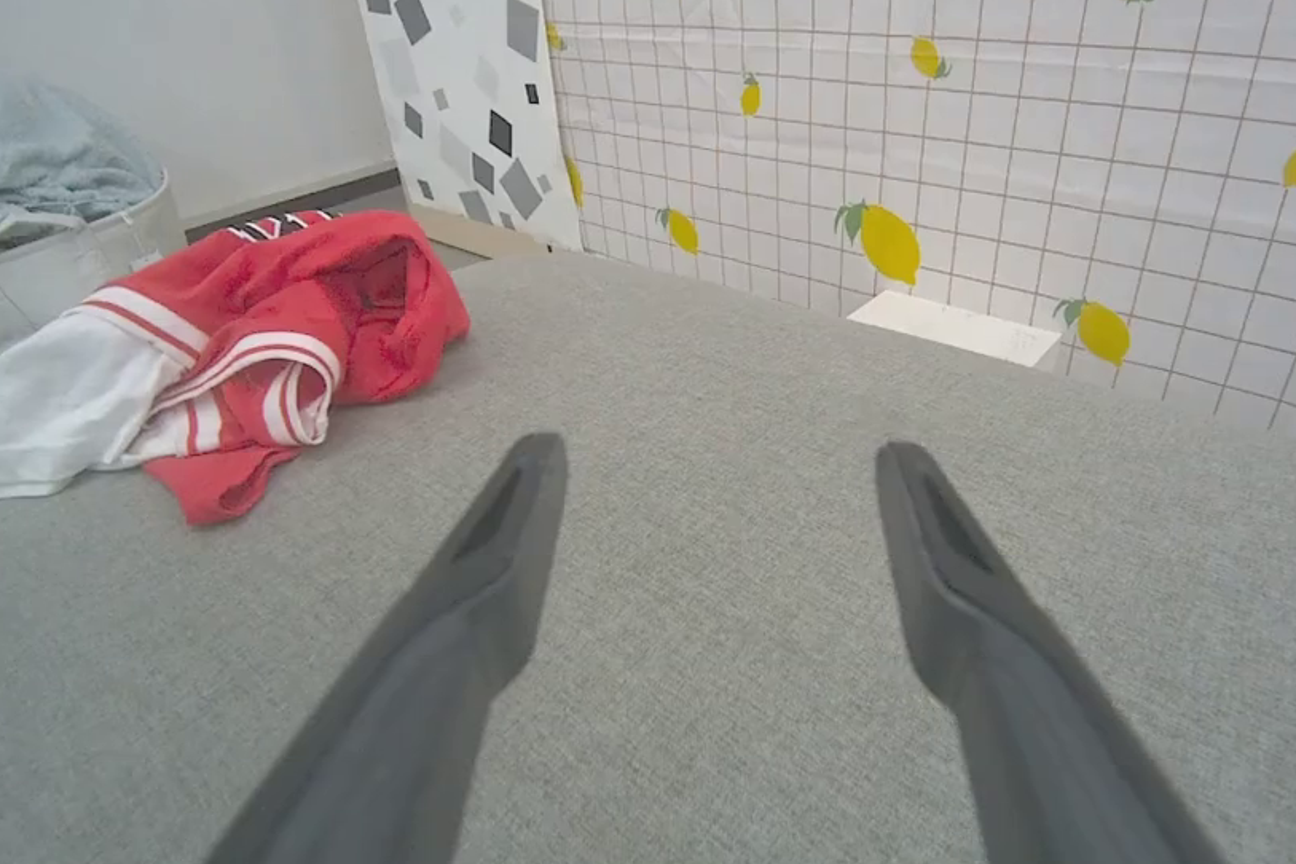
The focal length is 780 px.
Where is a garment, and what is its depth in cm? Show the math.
Position in the image: (298, 319)
Endpoints: (28, 495), (422, 235)
Apparent size = √((422 − 28)² + (495 − 235)²) = 472 px
Real size ≈ 20.2 cm
Depth = focal length × real size ÷ apparent size = 780 × 20.2 ÷ 472 = 33.4 cm
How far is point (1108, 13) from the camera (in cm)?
64.3
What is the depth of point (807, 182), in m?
0.917
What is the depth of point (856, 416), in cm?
31.5
